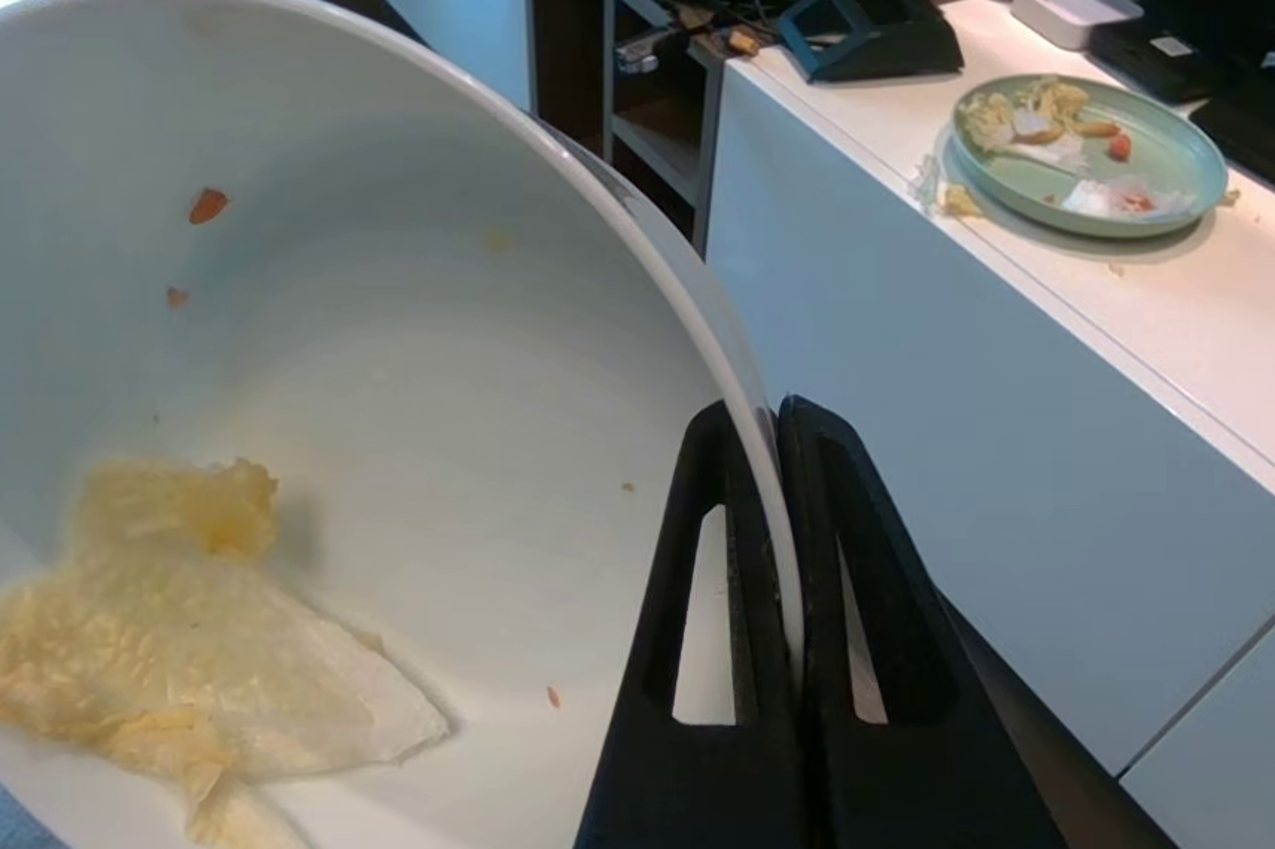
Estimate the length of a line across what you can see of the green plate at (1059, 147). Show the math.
Real span ≈ 19.7 cm
Edge pixels: (953, 107), (1213, 207)
Apparent span = sqrt((1213 - 953)^2 + (207 - 107)^2) = 279 px
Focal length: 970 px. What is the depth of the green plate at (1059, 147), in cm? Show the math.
Distance from the camera = focal length * real span / apparent span = 970 * 19.7 / 279 = 68.5 cm
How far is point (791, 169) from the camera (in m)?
0.773
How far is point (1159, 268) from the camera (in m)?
0.649
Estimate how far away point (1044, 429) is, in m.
0.651
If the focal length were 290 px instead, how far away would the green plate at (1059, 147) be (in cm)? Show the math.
Distance from the camera = focal length * real span / apparent span = 290 * 19.7 / 279 = 20.5 cm
